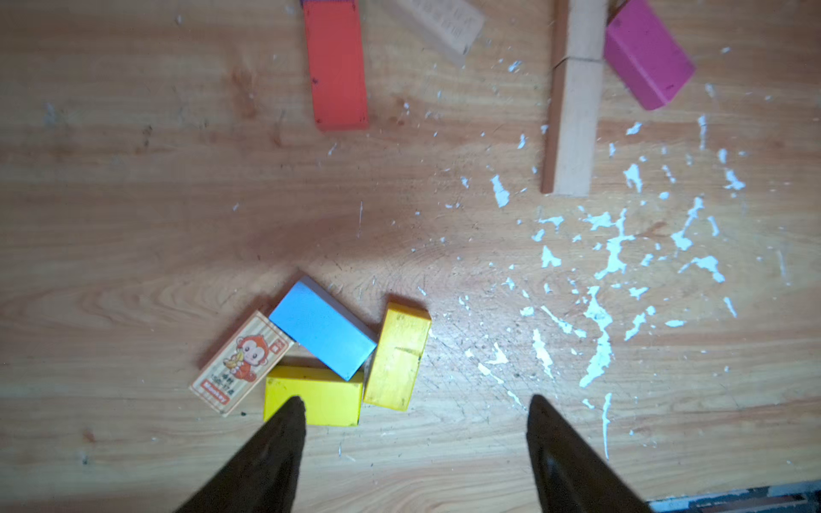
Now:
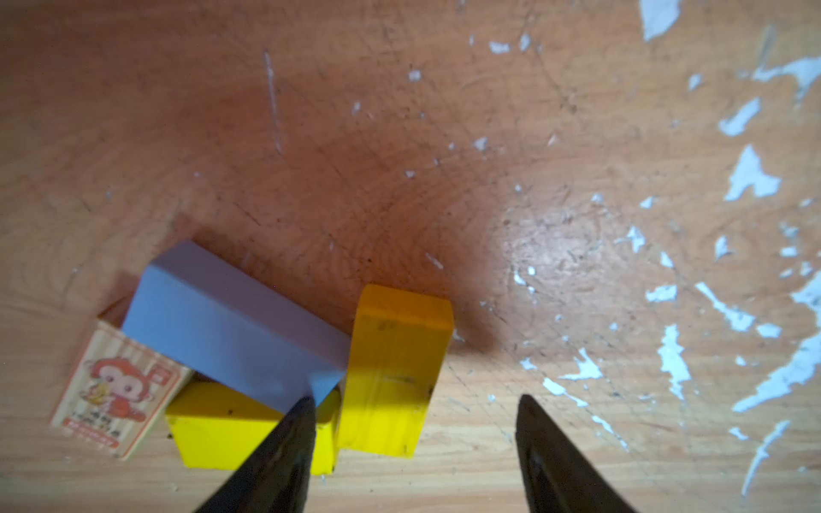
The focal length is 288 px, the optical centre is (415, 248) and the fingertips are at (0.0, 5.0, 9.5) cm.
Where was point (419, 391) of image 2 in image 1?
[413, 358]
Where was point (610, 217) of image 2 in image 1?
[498, 273]
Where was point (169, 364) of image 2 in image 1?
[285, 339]
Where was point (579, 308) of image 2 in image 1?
[491, 318]
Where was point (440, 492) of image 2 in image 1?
[418, 464]
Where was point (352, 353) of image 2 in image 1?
[382, 334]
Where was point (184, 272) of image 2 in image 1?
[309, 287]
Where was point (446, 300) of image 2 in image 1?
[427, 311]
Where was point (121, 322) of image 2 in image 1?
[270, 312]
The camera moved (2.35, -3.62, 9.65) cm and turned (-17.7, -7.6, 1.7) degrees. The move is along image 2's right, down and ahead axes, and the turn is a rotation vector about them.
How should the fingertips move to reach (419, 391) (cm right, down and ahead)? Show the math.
In image 1: (413, 358)
Lens distortion: small
With the camera's turn undone = (413, 358) rotated by (17.7, 7.6, -1.7) degrees = (452, 264)
Disparity in y = 264 - 391 = -127 px
Pixels from centre = 264 - 248 = 16 px
Depth = (focal length · move down - pixels from centre · move ahead) / disparity = (288 · (-3.62) - 16 · 9.65) / (-127) = (-1042.56 - 154.4) / (-127) = -1196.96 / (-127) = 9.4 cm
Right of the camera ≈ 0.1 cm
Down from the camera ≈ 4.4 cm
From the fingertips = (right, down, depth) - fingertips = (0.1, 4.4, 9.4) - (0.0, 5.0, 9.5) = (0.1, -0.6, -0.1) cm
Between the fingers? yes
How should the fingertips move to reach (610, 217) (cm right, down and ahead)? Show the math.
In image 1: (498, 273)
Lens distortion: small
With the camera's turn undone = (498, 273) rotated by (17.7, 7.6, -1.7) degrees = (543, 178)
Disparity in x = 543 - 610 = -67 px
Pixels from centre = 543 - 415 = 128 px
Depth = (focal length · move right - pixels from centre · move ahead) / disparity = (288 · 2.35 - 128 · 9.65) / (-67) = (676.8 - 1235.2) / (-67) = -558.4 / (-67) = 8.3 cm
Right of the camera = (x - centre x) · depth / focal length = (610 - 415) · 8.3 / 288 = 5.6 cm
Down from the camera = (y - centre y) · depth / focal length = (217 - 248) · 8.3 / 288 = -0.9 cm
From the fingertips = (right, down, depth) - fingertips = (5.6, -0.9, 8.3) - (0.0, 5.0, 9.5) = (5.6, -5.9, -1.2) cm
Between the fingers? no
